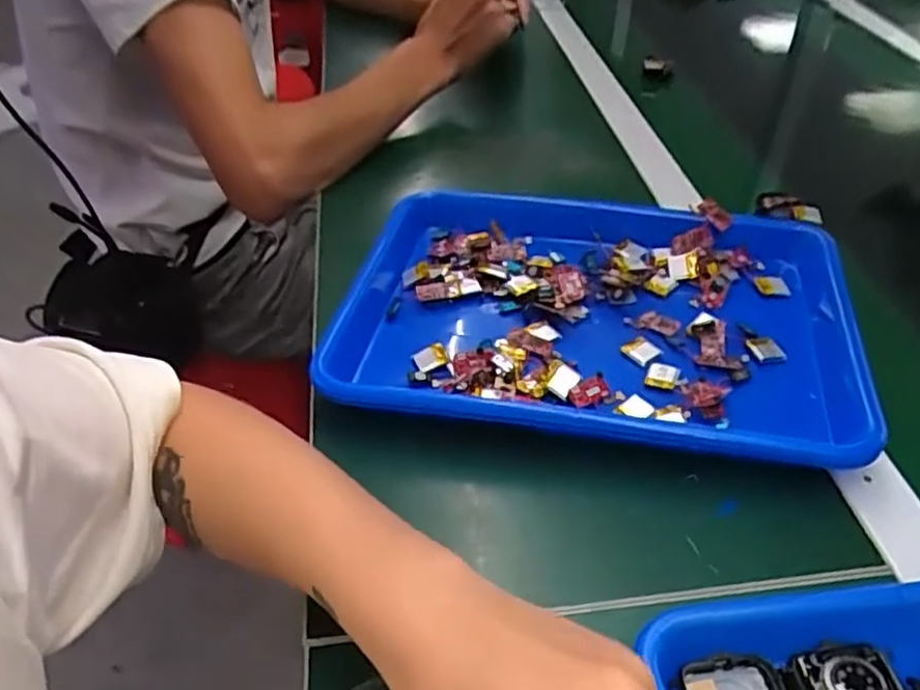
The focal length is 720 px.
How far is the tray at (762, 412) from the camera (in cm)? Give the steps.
Opposite edges: (320, 337), (884, 412)
Real span ≈ 38.8 cm
Span in the image = √((884 - 320)² + (412 - 337)²) = 569 px
Distance = focal length × real span / span in the image = 720 × 38.8 / 569 = 49.1 cm
